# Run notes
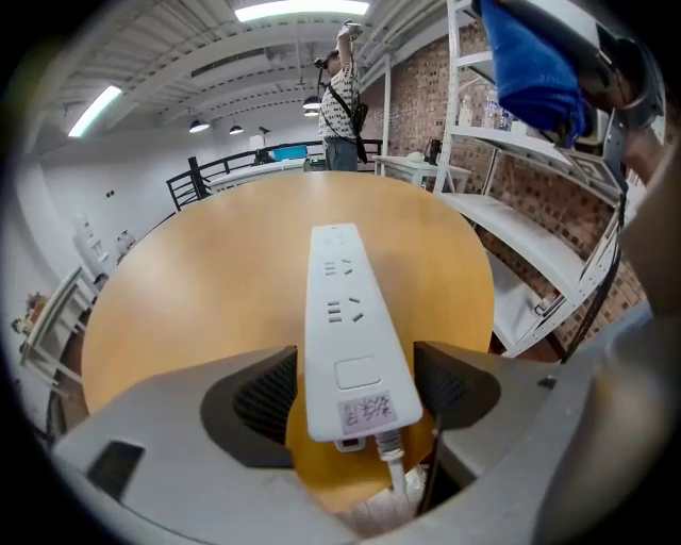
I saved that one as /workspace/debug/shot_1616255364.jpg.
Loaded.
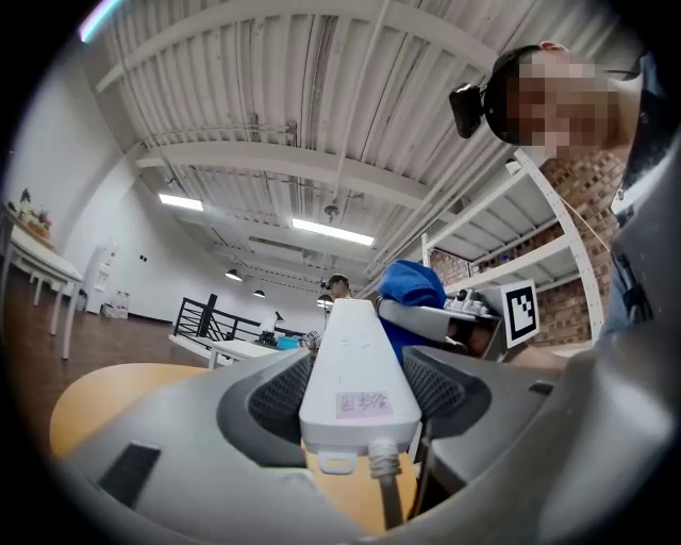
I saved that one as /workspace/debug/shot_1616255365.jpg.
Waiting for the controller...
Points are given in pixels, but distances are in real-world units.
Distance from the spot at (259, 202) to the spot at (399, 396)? ~123.9 in
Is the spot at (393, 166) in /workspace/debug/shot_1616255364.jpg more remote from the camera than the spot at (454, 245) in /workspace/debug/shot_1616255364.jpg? yes
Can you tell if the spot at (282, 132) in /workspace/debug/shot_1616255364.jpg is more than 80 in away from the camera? yes
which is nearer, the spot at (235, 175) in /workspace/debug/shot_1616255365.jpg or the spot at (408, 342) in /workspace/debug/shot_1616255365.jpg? The spot at (408, 342) in /workspace/debug/shot_1616255365.jpg is nearer.
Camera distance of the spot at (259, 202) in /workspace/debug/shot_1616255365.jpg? It's roughly 97.2 in from the lens.
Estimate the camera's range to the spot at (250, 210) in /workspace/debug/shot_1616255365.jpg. About 104.1 in from the camera.
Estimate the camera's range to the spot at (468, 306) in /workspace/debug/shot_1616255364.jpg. Somewhere near 5.7 in.
